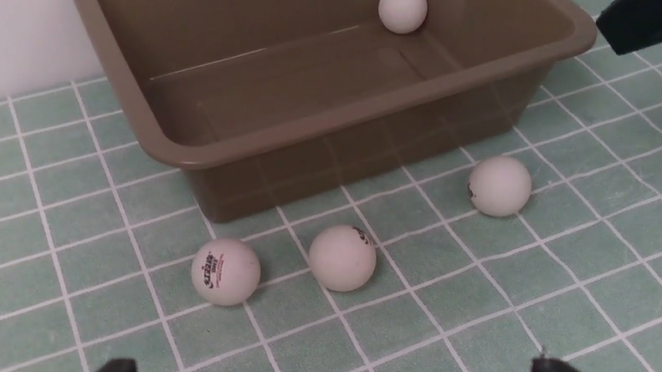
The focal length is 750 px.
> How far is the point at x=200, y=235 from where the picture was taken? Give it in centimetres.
about 48.0 cm
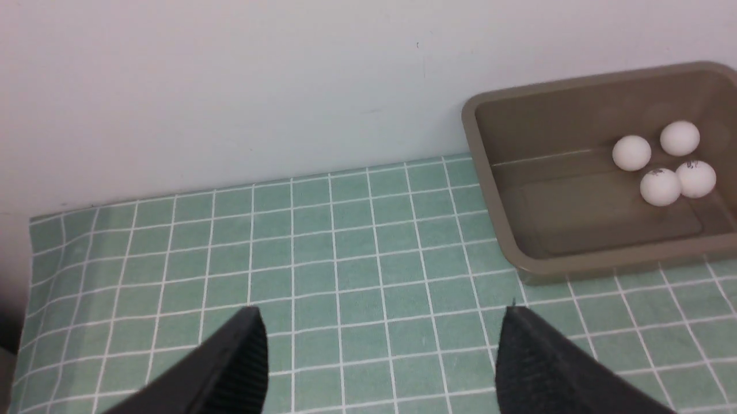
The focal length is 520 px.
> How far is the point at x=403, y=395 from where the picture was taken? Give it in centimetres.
about 47.8 cm
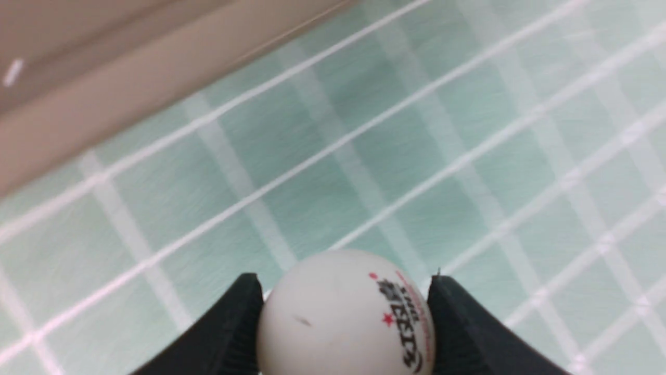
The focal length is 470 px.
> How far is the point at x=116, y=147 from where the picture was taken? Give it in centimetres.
about 18.9 cm
